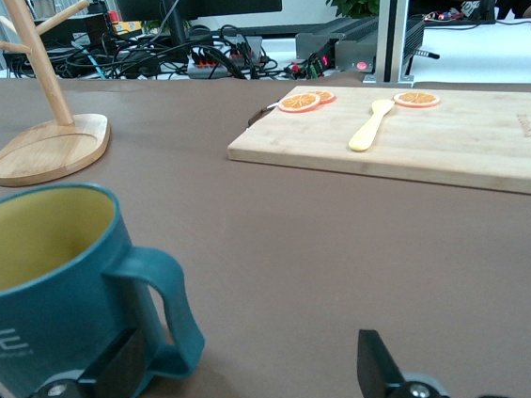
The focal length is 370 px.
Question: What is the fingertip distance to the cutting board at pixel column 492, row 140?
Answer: Approximately 13.3 inches.

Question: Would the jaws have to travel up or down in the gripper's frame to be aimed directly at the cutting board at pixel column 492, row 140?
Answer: Up.

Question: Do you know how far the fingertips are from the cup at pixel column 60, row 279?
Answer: Approximately 3.3 inches.

